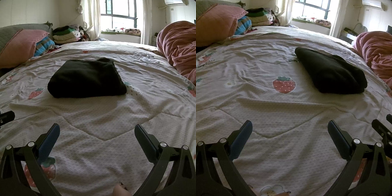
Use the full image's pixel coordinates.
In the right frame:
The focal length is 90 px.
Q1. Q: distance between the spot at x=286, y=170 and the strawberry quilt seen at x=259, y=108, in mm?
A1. approximately 115 mm

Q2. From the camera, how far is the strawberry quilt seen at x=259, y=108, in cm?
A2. approximately 16.2 cm

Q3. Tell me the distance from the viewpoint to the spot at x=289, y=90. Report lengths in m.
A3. approximately 0.213 m

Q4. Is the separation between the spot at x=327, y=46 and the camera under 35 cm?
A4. no

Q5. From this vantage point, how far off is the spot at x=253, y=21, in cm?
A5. approximately 113.5 cm

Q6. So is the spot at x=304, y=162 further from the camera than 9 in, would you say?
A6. no

